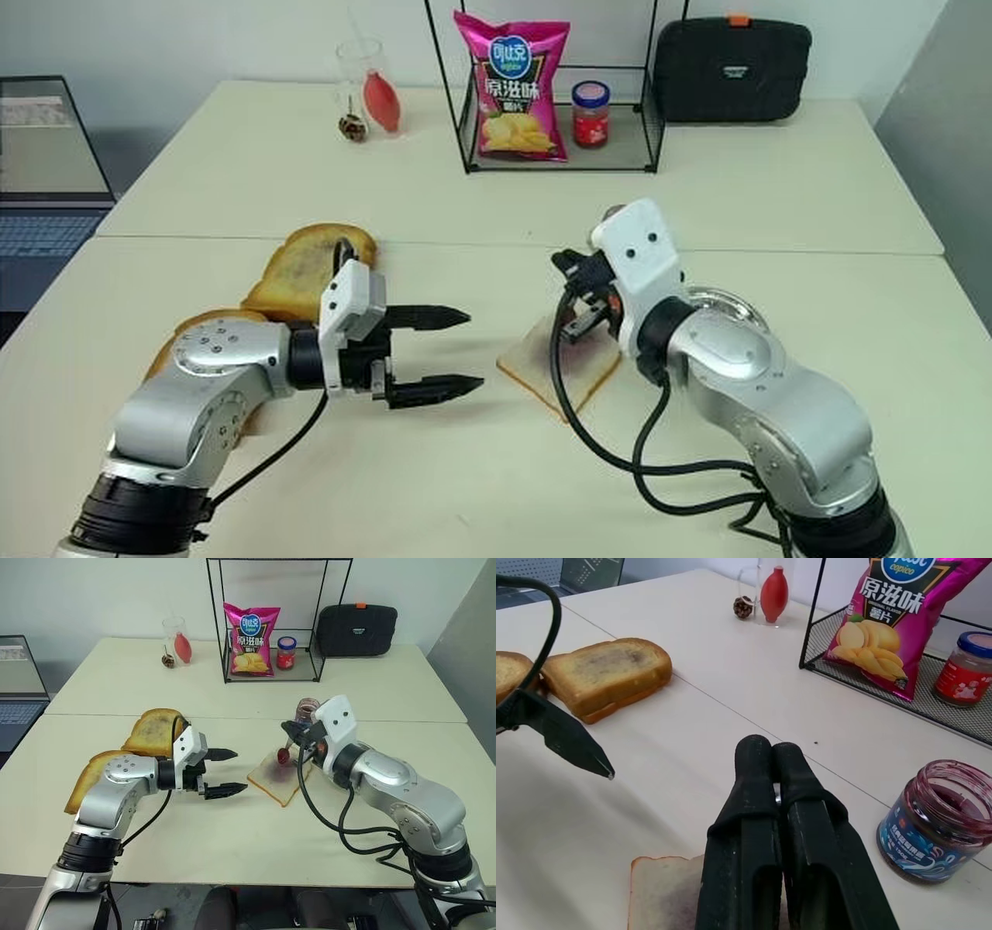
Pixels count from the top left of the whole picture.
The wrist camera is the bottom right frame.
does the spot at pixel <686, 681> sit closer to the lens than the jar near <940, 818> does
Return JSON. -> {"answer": false}
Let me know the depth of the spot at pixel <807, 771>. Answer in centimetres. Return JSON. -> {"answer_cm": 8.2}
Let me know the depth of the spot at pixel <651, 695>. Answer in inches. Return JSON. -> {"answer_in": 14.4}
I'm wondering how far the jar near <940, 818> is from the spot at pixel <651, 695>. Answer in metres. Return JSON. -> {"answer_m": 0.312}
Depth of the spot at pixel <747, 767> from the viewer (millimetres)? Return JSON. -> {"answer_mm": 83}
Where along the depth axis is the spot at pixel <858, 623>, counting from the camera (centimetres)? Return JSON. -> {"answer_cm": 37.2}
